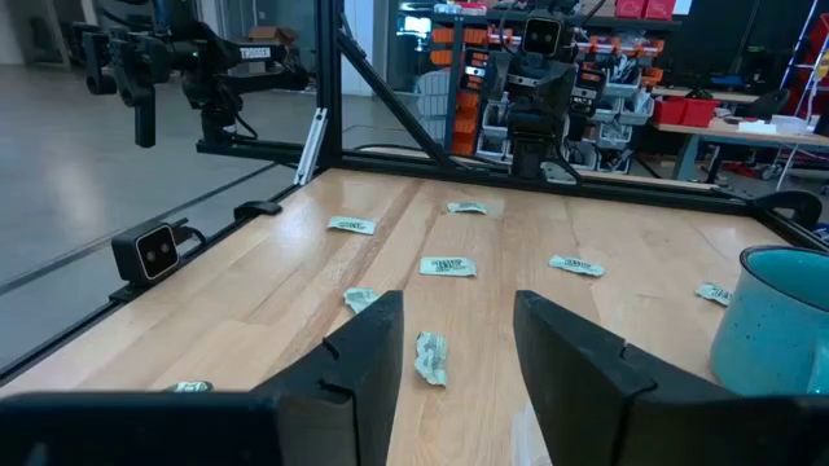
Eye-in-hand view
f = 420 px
**Question:** Would the gripper still be short of the teal mug after advancing 10in in the direction it points? True or false?
**Answer:** False.

**Question:** hmm, the teal mug... left of my hand or right?
**Answer:** Right.

